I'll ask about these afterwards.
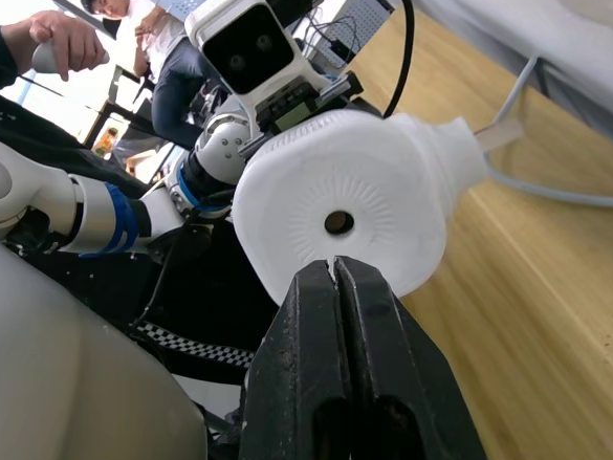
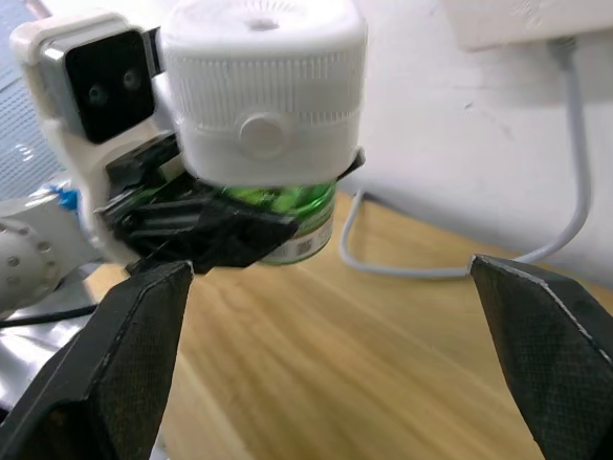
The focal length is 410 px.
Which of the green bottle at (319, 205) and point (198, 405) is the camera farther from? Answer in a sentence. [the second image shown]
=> That's point (198, 405).
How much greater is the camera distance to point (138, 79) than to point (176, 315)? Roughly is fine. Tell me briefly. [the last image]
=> 8 centimeters, approximately.
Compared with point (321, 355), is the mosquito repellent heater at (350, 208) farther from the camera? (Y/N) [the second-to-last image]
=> Y.
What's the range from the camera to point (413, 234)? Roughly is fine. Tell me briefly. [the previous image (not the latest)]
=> 14 centimeters or so.
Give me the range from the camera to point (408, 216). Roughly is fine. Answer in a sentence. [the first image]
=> Point (408, 216) sits about 13 centimeters away.
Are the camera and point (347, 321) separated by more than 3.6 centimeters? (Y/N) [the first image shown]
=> Y.
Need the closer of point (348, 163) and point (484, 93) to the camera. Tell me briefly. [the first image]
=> Closer: point (348, 163)
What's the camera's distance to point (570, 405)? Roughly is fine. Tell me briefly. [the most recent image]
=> Approximately 7 centimeters.
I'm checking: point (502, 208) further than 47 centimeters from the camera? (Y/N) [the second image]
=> N.
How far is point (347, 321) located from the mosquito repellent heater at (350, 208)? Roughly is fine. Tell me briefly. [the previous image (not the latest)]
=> Roughly 7 centimeters.
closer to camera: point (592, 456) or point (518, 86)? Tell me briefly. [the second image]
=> Should be point (592, 456).
